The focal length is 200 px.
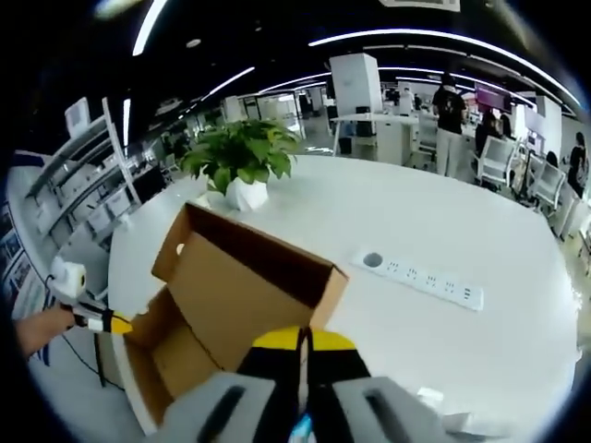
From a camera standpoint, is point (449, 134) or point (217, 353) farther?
point (449, 134)

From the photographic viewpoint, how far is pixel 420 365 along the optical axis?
7.88 inches

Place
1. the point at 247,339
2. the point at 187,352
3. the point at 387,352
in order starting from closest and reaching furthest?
the point at 247,339, the point at 387,352, the point at 187,352

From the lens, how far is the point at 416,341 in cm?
23.2

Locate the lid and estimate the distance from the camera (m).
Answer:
[245,295], 0.190 m

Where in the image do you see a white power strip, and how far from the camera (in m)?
(425, 277), 0.319 m

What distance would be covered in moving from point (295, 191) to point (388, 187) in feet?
1.090

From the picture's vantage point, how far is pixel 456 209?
460 millimetres

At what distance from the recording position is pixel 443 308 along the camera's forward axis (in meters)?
0.259

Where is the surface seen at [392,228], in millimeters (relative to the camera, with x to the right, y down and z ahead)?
(220, -22, 447)

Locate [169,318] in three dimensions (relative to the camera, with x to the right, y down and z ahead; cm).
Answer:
(-27.0, 16.4, 29.8)

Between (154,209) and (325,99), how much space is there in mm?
5733

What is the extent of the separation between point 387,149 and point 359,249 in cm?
286.1

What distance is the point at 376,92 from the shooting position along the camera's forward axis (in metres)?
3.938

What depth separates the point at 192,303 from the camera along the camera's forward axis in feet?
0.741

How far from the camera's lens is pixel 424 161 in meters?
2.383

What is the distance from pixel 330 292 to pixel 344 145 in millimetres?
3979

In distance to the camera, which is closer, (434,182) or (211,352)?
(211,352)

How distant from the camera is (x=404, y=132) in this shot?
232.9 cm
